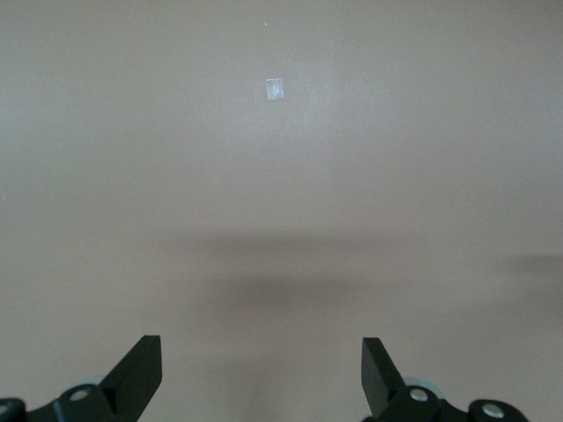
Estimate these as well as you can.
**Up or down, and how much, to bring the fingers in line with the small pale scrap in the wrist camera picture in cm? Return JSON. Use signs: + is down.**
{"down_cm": -22.8}

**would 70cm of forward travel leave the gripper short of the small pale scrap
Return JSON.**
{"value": false}

